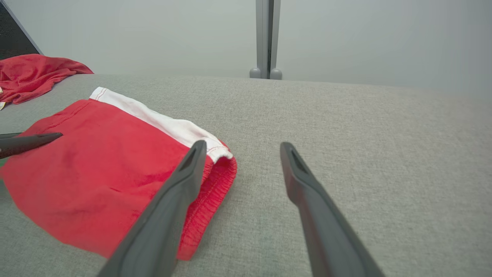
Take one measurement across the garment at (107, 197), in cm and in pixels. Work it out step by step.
Actual size ≈ 17.6 cm
Edge pixels: (87, 249), (144, 105)
Size in pixels = √((144 - 87)² + (249 - 105)²) = 155 px
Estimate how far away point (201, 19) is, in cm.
56.0
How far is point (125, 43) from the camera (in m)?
0.671
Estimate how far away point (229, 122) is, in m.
0.263
